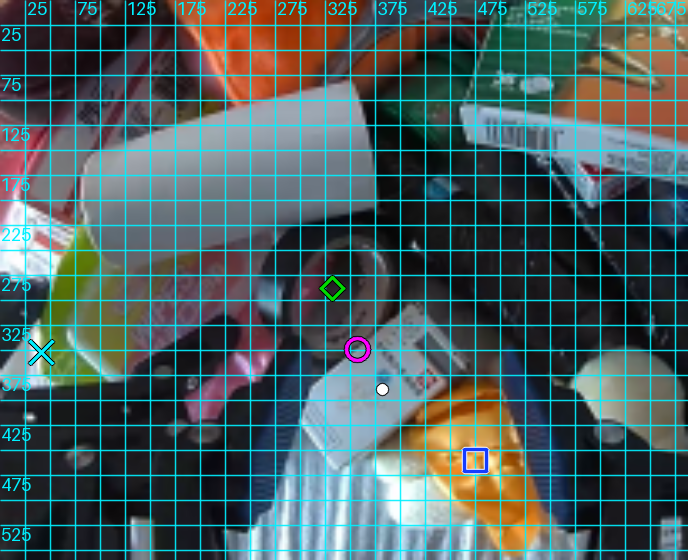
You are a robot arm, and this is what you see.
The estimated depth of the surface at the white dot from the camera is 14.8 cm.
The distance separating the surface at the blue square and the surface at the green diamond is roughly 8.2 cm.
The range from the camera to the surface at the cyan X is 16.4 cm.
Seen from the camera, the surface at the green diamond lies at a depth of 16.8 cm.
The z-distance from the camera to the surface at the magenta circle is 15.4 cm.
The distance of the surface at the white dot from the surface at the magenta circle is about 1.6 cm.
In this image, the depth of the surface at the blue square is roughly 13.4 cm.
